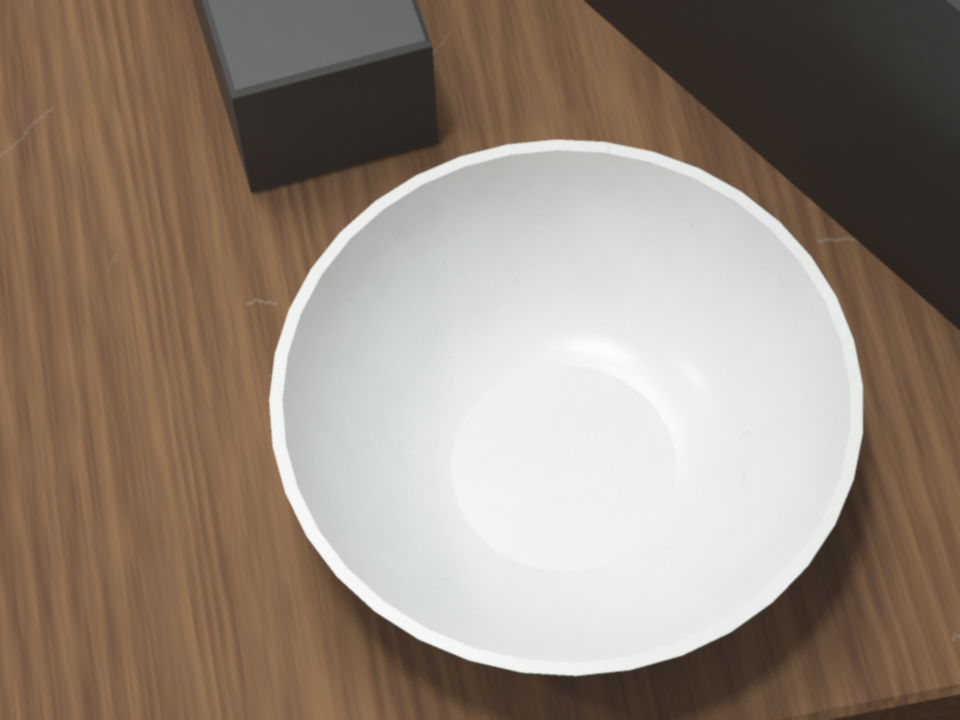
Question: I want to know how far pixel x=510, y=497 is from the camera. Give it in millimeters.
Answer: 623 mm

Question: Could you estimate how far the bowl seen at x=566, y=407 is from the camera in millimeters?
Answer: 634 mm

Question: How far off is pixel x=717, y=518 from whoever took this picture in millimeters?
Answer: 616 mm

Question: Check whether the distance from the camera to pixel x=854, y=373 is below 1000 mm.
Answer: yes

